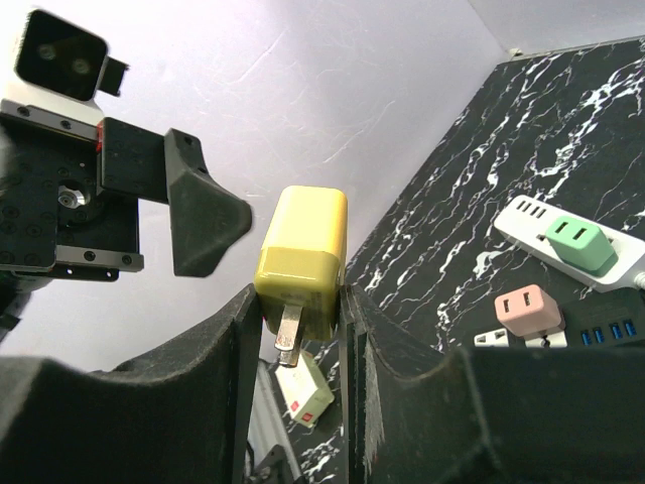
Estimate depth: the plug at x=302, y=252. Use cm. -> 12.7 centimetres
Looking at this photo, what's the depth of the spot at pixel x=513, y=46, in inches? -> 27.5 inches
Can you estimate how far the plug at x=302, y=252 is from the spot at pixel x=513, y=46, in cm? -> 75.6 centimetres
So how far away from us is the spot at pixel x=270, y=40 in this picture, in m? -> 0.594 metres
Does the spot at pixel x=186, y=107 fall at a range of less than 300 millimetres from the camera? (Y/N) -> N
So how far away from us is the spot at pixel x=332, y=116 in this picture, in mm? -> 659 millimetres
